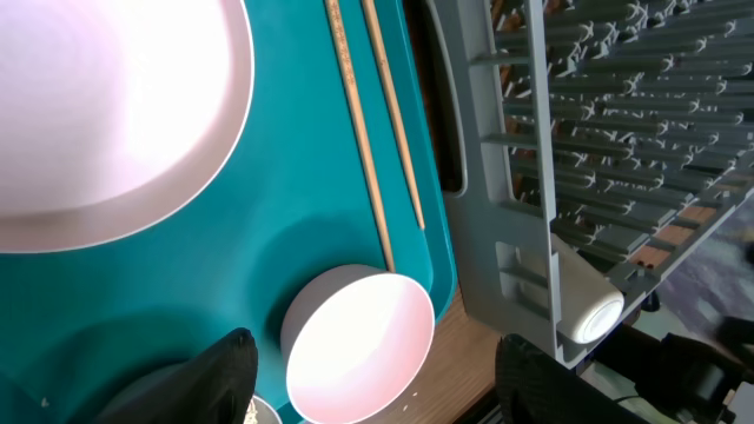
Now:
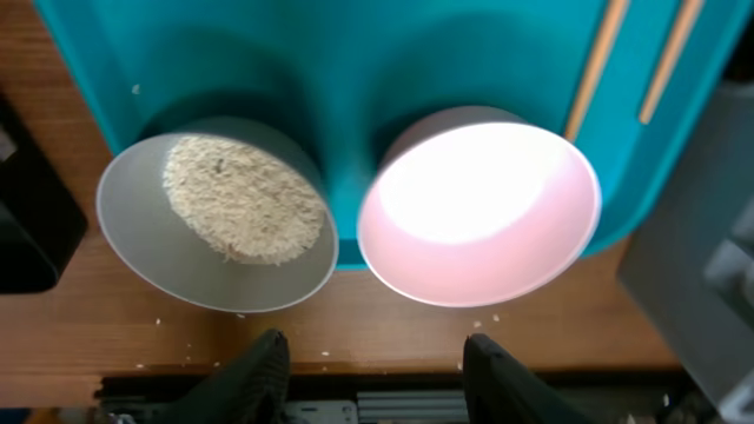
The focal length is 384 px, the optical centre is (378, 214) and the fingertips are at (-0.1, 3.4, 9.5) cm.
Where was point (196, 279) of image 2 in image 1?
out of view
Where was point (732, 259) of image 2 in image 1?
[508, 280]
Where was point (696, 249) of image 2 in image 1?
[491, 282]
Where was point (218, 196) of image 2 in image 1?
out of view
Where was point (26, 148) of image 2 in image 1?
out of view
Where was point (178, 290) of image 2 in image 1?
out of view
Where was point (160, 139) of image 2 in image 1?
out of view
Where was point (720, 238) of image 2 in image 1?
[498, 273]
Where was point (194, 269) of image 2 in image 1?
out of view
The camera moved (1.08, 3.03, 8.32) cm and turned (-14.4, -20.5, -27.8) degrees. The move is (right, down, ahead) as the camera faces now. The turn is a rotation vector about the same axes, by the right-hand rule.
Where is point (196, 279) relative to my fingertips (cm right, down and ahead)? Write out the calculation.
In image 1: out of view, so can't triangulate
Depth by eye ≈ 22.7 cm
Right of the camera = (x - centre x) × depth / focal length = (196 - 378) × 22.7 / 384 = -10.8 cm
Down from the camera = (y - centre y) × depth / focal length = (279 - 214) × 22.7 / 384 = 3.8 cm
From the fingertips = (right, down, depth) - fingertips = (-10.8, 3.8, 22.7) - (-0.1, 3.4, 9.5) = (-10.7, 0.4, 13.2) cm
If I closed now, would that point be between the fingertips? no
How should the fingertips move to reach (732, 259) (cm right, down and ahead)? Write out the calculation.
In image 1: (508, 280)
Lens distortion: small
With the camera's turn undone = (508, 280) rotated by (14.4, 20.5, 27.8) degrees = (643, 287)
Parallax in x = 643 - 732 = -89 px
Pixels from centre = 643 - 378 = 265 px
Depth = (focal length × move right - pixels from centre × move ahead) / parallax = (384 × 1.08 - 265 × 8.32) / (-89) = (414.72 - 2204.8) / (-89) = -1790.08 / (-89) = 20.1 cm
Right of the camera ≈ 18.8 cm
Down from the camera ≈ 2.4 cm
From the fingertips = (right, down, depth) - fingertips = (18.8, 2.4, 20.1) - (-0.1, 3.4, 9.5) = (18.9, -1.0, 10.6) cm
If I closed now, would that point be between the fingertips? no
